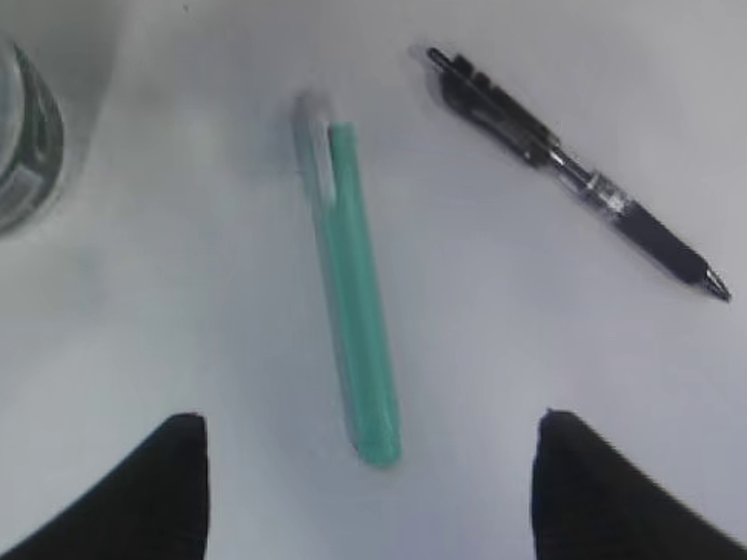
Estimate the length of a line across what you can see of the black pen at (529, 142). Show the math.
Physical span: about 14.7 cm
Edges: (425, 57), (723, 300)
Span in the image = sqrt((723 - 425)^2 + (300 - 57)^2) = 385 px
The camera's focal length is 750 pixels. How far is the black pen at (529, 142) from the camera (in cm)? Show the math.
Distance from the camera = focal length * physical span / span in the image = 750 * 14.7 / 385 = 28.6 cm
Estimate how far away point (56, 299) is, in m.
0.24
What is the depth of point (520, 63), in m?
0.28
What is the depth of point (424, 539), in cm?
26.7
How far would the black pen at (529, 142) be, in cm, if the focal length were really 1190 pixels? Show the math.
Distance from the camera = focal length * physical span / span in the image = 1190 * 14.7 / 385 = 45.4 cm
